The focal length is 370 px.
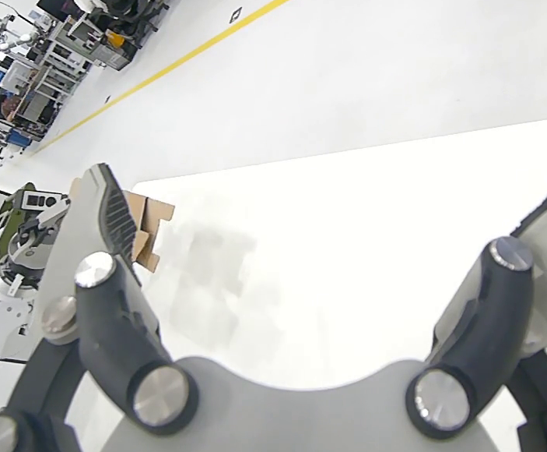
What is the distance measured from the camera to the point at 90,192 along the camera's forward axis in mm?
112

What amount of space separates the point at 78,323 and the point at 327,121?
1.410 m

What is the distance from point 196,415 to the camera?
6.5 cm

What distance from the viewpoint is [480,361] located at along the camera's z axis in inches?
2.58

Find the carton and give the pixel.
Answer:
(149, 228)

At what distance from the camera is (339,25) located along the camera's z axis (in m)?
1.530

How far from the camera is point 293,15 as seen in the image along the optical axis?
1800 mm

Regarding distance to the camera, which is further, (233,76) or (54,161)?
(54,161)

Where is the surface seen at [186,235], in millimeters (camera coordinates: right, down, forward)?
(-144, 14, 673)

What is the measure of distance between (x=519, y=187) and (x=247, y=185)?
0.391 metres

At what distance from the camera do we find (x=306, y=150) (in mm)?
1441

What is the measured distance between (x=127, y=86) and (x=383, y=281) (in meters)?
3.348

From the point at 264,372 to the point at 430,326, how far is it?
208 millimetres

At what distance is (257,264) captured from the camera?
515 millimetres

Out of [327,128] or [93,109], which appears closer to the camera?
[327,128]

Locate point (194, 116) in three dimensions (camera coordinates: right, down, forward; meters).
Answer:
(-0.455, -0.622, 2.136)

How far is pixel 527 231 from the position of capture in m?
0.077

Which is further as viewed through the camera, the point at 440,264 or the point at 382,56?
the point at 382,56
